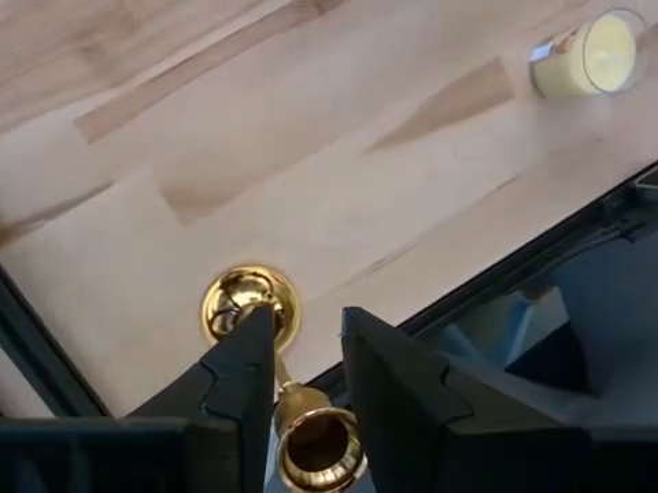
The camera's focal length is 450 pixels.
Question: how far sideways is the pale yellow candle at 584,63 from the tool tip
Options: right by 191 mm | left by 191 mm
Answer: right by 191 mm

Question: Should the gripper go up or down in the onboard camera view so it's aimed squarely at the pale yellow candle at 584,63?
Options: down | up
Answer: up

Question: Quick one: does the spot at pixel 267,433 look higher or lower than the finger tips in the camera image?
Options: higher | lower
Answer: lower

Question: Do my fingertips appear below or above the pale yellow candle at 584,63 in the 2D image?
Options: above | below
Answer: below

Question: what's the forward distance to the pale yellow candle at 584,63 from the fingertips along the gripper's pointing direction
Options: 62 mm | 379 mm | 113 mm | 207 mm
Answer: 207 mm

